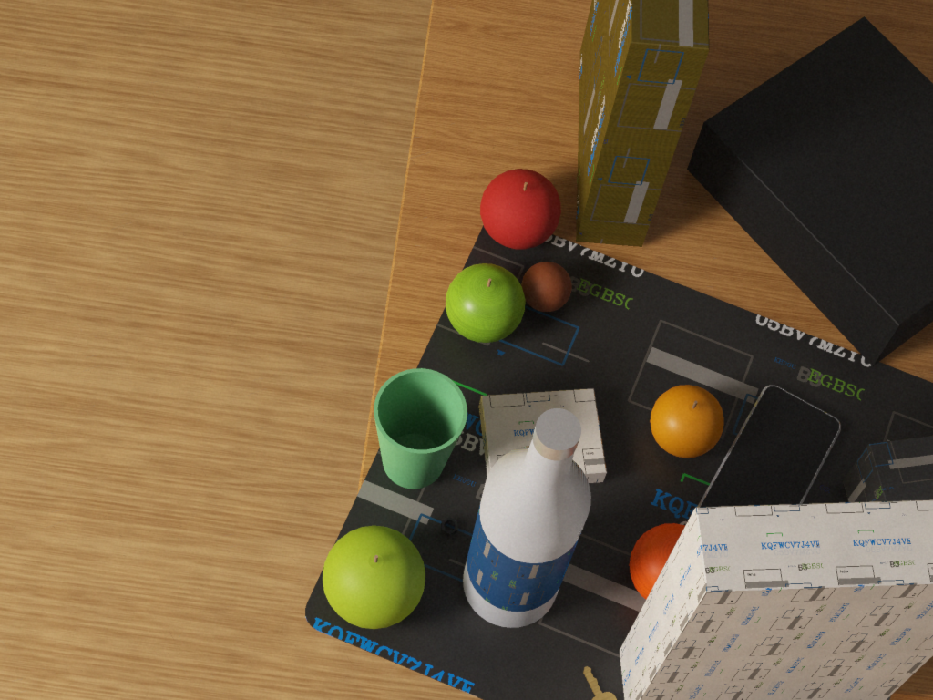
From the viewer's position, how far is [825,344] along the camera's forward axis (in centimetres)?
157.5

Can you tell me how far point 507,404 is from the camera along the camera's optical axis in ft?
4.924

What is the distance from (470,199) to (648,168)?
0.625 feet

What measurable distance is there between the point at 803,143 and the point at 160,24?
4.334 feet

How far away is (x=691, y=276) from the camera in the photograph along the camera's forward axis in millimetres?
1597

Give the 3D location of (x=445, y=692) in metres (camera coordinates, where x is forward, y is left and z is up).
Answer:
(2.233, 0.026, -0.418)

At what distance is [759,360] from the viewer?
5.129ft

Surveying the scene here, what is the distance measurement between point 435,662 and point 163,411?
1026 millimetres

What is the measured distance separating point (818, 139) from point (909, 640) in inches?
19.39

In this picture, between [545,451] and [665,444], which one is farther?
[665,444]

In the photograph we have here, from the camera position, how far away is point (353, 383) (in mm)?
2407

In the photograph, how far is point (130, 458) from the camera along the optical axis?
233.4 centimetres

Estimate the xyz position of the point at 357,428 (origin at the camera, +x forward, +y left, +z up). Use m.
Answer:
(2.378, 0.142, -0.103)

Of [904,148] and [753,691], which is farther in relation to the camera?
[904,148]

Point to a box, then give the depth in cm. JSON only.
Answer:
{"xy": [633, 109], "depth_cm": 141.6}

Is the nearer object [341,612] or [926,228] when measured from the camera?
[341,612]

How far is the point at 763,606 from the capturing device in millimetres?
1173

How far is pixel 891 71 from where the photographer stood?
5.294ft

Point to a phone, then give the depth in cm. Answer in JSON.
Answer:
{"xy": [774, 453], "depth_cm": 151.7}
